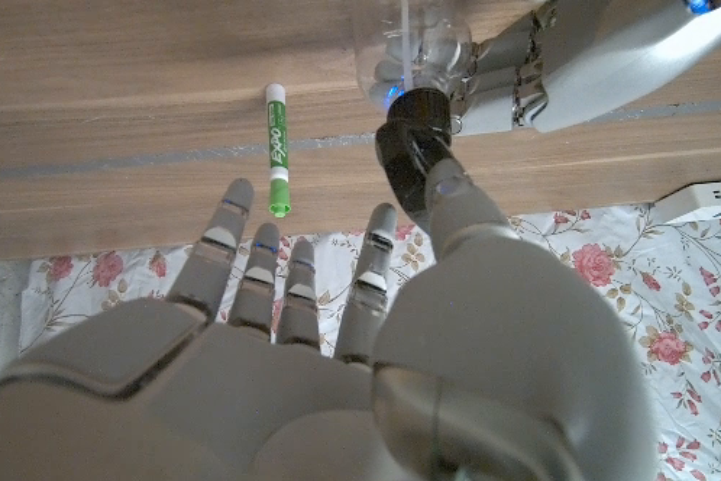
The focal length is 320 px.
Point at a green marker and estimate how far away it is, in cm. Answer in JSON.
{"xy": [277, 152], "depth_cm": 28.1}
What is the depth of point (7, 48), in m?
0.247
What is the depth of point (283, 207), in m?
0.275
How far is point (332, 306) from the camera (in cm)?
61.5
